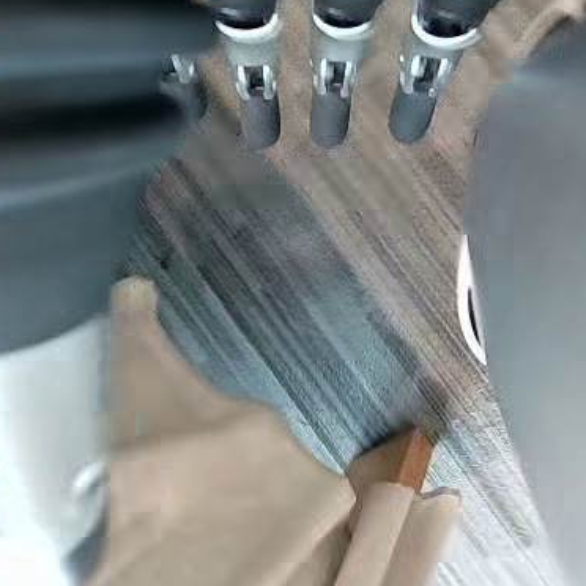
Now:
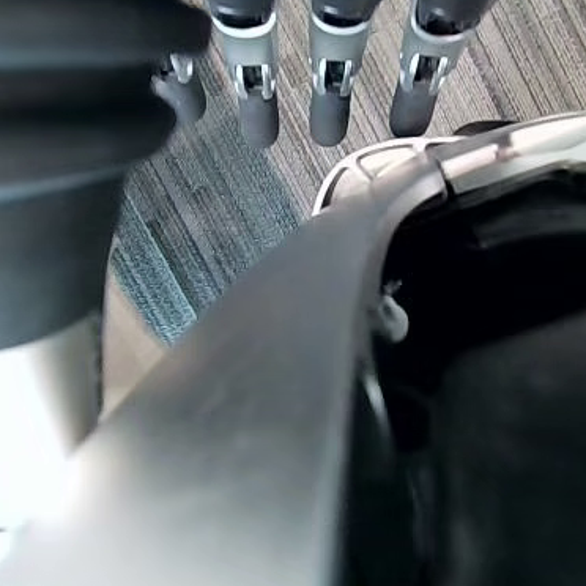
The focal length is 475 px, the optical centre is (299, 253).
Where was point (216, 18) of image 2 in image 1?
on the gripper
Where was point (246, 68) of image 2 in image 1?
on the gripper
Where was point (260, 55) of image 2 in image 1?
on the gripper
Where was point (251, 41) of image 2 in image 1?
on the gripper
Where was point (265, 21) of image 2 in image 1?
on the gripper
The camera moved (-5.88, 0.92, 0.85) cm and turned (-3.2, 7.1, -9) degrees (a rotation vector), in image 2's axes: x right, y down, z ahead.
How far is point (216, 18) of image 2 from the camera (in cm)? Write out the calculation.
Match in image 1: it moves with the camera, so can't triangulate
Depth ≈ 11.5 cm
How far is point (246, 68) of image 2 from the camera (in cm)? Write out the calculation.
Match in image 1: it moves with the camera, so can't triangulate
Depth ≈ 14.8 cm
